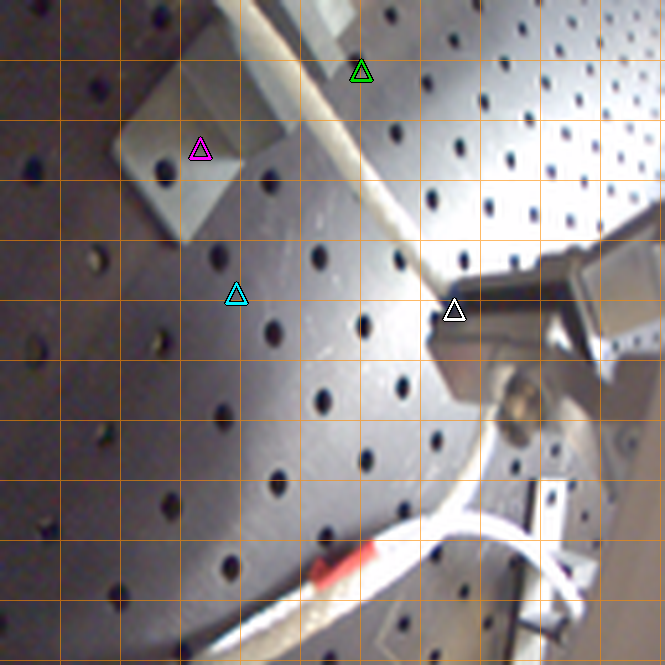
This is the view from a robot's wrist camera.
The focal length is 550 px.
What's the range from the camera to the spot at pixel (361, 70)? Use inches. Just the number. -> 7.3
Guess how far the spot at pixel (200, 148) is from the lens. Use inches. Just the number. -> 5.8
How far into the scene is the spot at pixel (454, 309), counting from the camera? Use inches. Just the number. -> 5.2
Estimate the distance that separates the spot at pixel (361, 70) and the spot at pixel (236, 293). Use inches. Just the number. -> 3.1
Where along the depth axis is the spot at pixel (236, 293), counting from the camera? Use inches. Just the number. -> 6.3
